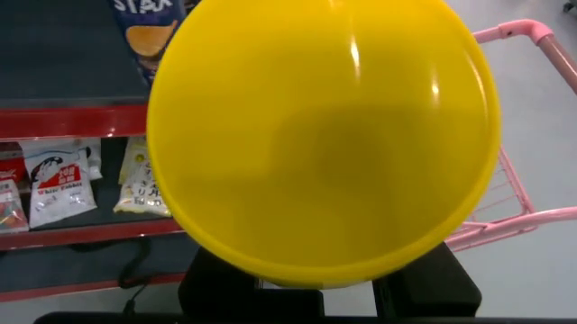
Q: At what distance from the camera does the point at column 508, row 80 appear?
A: 188.7 centimeters
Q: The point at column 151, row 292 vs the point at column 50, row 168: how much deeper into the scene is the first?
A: 37.9 centimeters
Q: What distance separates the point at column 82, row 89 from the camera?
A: 34.8 centimeters
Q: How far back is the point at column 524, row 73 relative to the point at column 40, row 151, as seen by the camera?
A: 122.2 centimeters
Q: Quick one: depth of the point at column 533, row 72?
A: 193.9 centimeters
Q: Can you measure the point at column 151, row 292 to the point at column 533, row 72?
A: 254.5 centimeters
